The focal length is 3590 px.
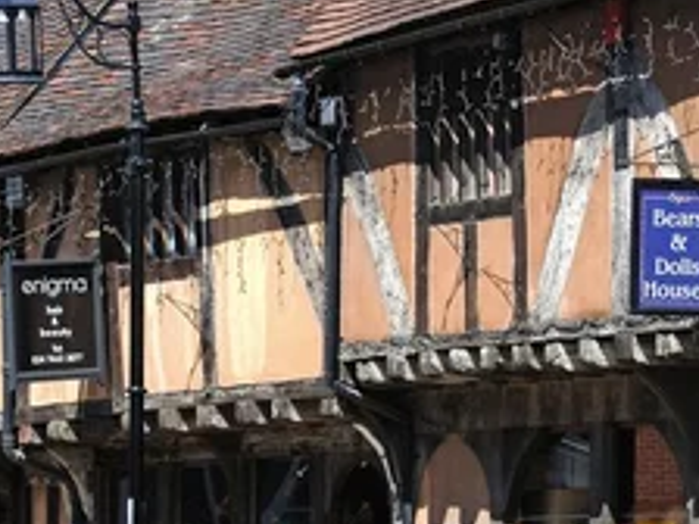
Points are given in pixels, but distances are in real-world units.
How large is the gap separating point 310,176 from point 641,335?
15.9ft

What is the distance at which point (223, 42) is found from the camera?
2835 centimetres

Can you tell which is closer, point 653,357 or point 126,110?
point 653,357

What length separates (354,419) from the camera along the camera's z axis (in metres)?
26.1

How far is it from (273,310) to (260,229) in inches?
25.9

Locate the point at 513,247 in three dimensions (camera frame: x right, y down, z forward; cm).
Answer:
(110, -9, 2409)

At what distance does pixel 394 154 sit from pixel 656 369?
3.36 metres

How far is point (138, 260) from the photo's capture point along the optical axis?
74.2 feet

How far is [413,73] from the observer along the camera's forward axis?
25.3m

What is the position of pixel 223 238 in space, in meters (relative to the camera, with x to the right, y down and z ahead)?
(-0.97, -0.18, 27.67)

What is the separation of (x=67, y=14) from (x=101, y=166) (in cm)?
129

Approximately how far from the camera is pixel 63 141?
1129 inches

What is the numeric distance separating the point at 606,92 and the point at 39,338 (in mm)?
6445

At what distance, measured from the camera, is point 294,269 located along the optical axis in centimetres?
2672

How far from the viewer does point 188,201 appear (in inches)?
1107

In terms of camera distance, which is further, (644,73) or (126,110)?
(126,110)

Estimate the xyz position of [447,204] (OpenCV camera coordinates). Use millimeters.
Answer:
(683, -401, 24953)

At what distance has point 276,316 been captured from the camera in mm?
26924

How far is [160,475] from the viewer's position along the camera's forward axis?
29.5m

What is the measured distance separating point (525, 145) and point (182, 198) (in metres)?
4.88
